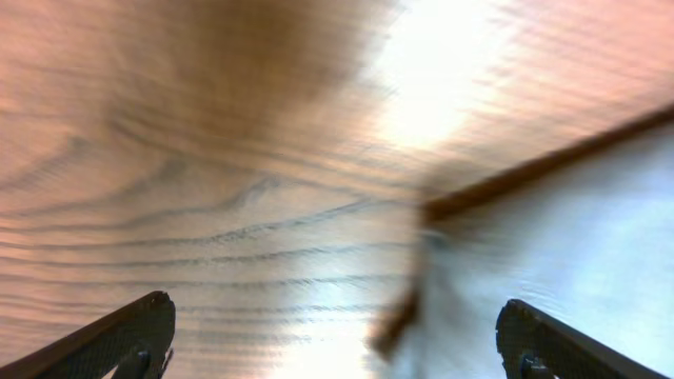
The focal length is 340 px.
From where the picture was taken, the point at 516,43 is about 3.9 in away.
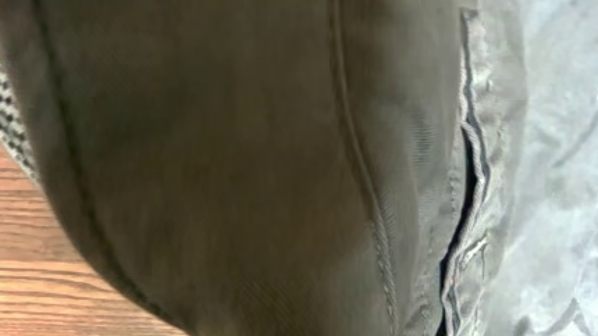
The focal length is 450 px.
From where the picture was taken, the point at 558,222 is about 8.1 in away.
